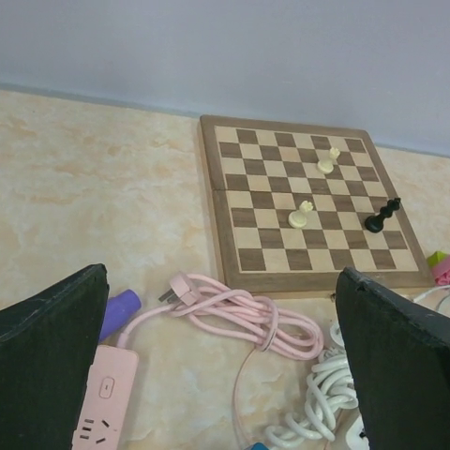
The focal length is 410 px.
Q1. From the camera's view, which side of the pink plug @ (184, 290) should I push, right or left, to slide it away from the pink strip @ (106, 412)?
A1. Left

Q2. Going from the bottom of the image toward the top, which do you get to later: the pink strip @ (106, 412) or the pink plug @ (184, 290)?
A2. The pink plug

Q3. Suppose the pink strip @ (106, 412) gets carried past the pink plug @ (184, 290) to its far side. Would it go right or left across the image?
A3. Right

